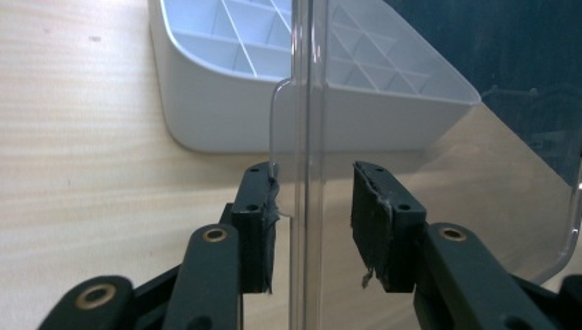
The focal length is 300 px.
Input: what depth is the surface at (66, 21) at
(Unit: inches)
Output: Around 10.3 inches.
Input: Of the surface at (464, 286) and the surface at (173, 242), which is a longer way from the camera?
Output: The surface at (173, 242) is the more distant one.
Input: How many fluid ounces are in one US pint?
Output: There are 16 US fluid ounces in one US pint.
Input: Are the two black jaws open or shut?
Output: Open, with a gap between them
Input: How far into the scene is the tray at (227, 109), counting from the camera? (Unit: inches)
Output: Its depth is about 7.6 inches.
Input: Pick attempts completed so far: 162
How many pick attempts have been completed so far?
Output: So far, 162 pick attempts have been completed.
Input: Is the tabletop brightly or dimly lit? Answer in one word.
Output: Brightly
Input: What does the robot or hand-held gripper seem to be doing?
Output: It seems to be lining up to grasp a clear plastic object.
